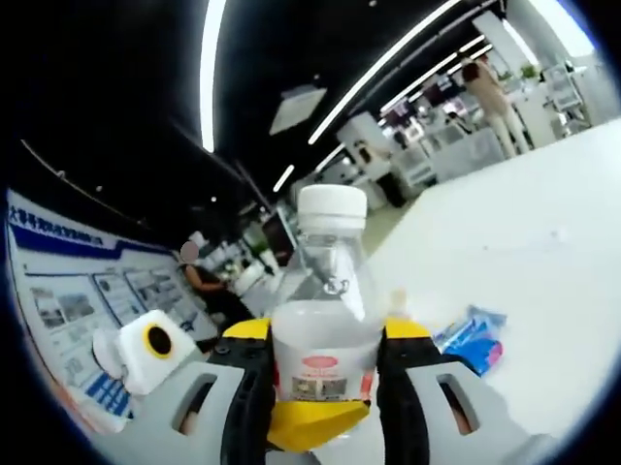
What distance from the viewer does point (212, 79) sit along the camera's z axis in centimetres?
135.1

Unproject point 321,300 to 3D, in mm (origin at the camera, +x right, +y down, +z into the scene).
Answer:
(0, 30, 78)

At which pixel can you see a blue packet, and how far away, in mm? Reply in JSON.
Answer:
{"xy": [473, 340], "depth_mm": 216}

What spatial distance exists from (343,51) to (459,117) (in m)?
2.170

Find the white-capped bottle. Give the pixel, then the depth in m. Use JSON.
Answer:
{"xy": [325, 340], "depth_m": 0.072}

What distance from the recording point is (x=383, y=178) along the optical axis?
11.153ft

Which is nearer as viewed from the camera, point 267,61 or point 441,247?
point 441,247

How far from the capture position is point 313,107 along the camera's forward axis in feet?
10.642

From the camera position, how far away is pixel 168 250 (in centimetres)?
337.3

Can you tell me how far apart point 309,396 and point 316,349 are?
30 millimetres

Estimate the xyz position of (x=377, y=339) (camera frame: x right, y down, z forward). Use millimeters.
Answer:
(25, 50, 79)

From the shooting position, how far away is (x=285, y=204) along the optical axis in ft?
17.297

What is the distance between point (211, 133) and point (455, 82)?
3.488 meters

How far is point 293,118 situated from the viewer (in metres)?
3.248

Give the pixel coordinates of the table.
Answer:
[543, 271]

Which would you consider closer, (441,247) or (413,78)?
(441,247)

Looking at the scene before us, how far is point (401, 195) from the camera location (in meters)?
3.353

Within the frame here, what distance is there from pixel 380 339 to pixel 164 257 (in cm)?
436.4

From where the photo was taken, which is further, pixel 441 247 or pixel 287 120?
pixel 287 120

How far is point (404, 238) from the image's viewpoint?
790 mm
